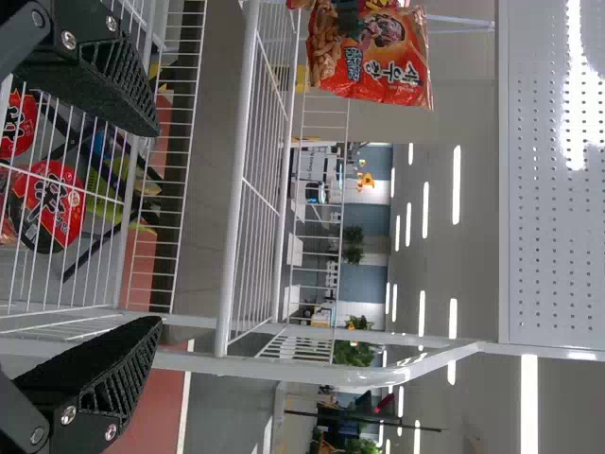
How far back from the lens is pixel 481,83? Roughly is fine.
1.64 m
Judge whether pixel 113,313 lies more than 0.8 m away from the camera. Reply YES or NO.
NO
Can you tell how far pixel 160,270 is from the camera? Roughly is fine.
0.63 m
Compute the depth of pixel 216,198 in camera coordinates. Roughly is fine.
0.79 m
